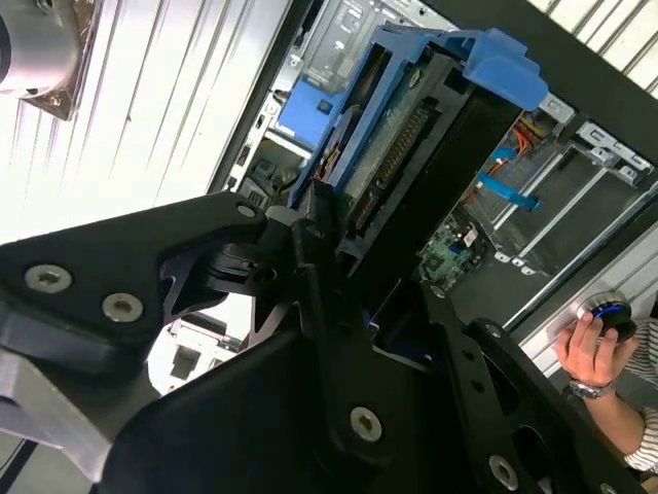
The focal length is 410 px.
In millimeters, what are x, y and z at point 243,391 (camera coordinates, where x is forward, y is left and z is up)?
(68, 14, -24)

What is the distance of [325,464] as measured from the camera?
0.199 feet

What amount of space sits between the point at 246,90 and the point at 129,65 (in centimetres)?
13.6

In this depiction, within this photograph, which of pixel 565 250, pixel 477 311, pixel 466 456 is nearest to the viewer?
pixel 466 456

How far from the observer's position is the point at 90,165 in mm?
529

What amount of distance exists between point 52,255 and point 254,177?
454 mm

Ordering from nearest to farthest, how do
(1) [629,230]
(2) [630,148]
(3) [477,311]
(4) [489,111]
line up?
1. (4) [489,111]
2. (2) [630,148]
3. (1) [629,230]
4. (3) [477,311]

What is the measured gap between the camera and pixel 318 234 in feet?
0.378

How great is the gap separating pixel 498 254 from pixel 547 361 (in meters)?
0.420

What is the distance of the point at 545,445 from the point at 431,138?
0.253ft

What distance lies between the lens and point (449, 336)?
0.318 ft

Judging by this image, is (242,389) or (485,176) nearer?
(242,389)

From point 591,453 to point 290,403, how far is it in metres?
0.066

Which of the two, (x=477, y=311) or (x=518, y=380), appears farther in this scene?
(x=477, y=311)

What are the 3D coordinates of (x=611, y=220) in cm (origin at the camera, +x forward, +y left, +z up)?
(37.2, -26.2, 2.3)

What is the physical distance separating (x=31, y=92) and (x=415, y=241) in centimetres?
51.1

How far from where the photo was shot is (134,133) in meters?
0.507

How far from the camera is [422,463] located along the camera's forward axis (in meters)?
0.069

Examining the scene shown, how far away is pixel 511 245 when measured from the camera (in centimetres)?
41.3

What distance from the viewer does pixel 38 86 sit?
0.435m

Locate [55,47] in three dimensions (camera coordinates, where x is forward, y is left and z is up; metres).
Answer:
(0.417, 0.281, 0.204)

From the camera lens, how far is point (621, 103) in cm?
30.8
